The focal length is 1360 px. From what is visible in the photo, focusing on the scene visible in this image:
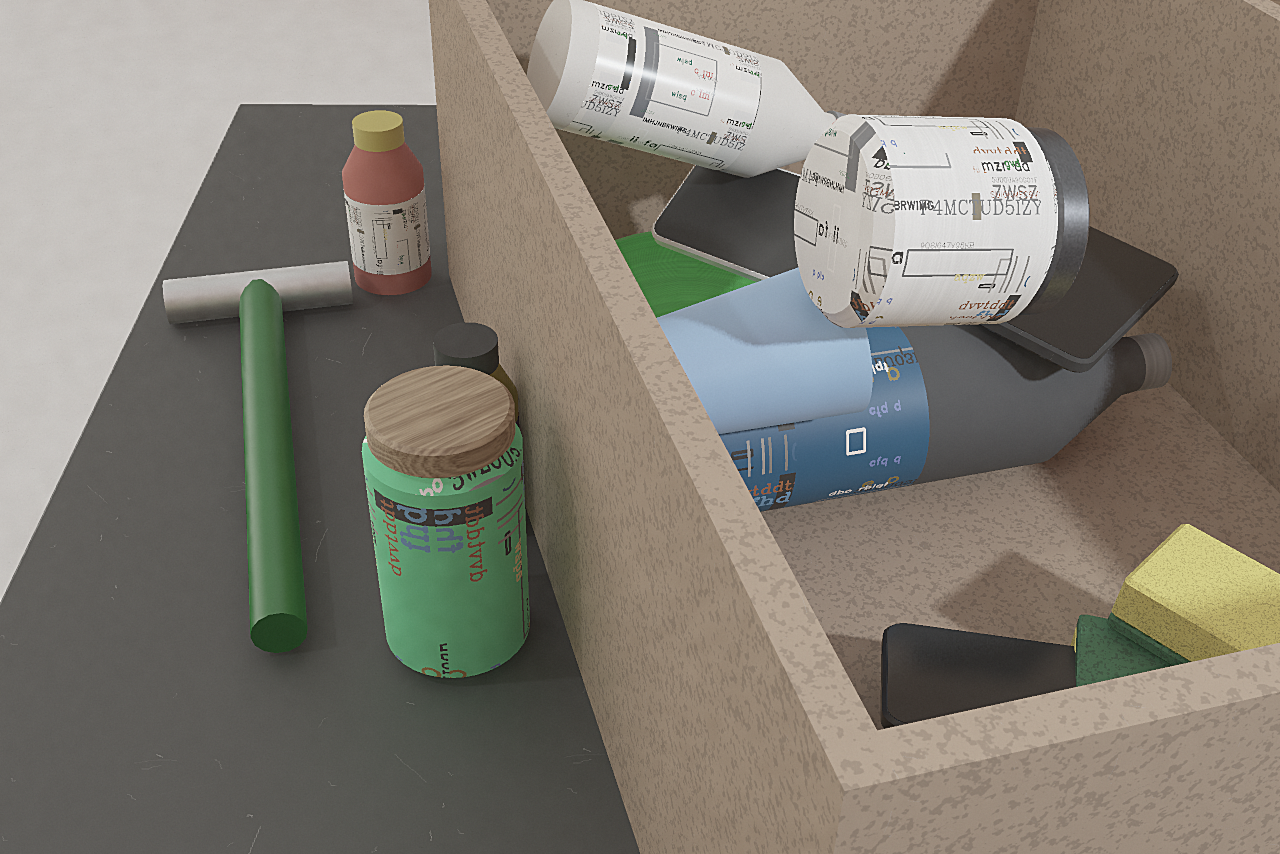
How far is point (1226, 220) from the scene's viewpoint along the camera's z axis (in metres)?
0.73

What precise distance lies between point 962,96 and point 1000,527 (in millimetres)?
338

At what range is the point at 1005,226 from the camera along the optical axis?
52.3 cm

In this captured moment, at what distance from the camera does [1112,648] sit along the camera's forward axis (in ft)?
1.89

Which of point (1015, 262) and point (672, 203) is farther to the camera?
point (672, 203)

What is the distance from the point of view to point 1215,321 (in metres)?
0.75

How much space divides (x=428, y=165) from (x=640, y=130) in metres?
0.35

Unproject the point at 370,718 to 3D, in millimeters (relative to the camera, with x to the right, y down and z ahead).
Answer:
(-117, 126, 589)

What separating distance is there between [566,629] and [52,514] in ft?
0.90

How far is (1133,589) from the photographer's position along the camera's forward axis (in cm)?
56.3

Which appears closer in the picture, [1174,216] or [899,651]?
[899,651]

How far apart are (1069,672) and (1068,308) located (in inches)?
7.91

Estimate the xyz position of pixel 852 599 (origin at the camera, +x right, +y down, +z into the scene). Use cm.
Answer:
(10.1, 8.2, 64.9)

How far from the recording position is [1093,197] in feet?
2.76

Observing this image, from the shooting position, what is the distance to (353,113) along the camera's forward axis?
42.40 inches

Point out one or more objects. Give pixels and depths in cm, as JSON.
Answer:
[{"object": "hammer", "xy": [266, 425], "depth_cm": 71.1}]

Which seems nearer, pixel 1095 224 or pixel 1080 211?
pixel 1080 211

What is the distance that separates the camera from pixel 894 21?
848 millimetres
